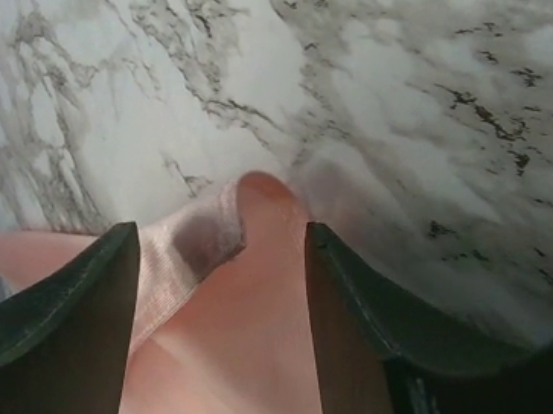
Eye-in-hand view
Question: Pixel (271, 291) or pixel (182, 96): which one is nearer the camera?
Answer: Looks like pixel (271, 291).

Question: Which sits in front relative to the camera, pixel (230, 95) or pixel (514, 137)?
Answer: Looks like pixel (514, 137).

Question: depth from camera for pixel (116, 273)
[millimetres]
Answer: It's 121 millimeters away.

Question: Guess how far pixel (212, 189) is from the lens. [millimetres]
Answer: Approximately 205 millimeters.

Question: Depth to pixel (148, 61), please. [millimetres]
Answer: It's about 217 millimeters away.

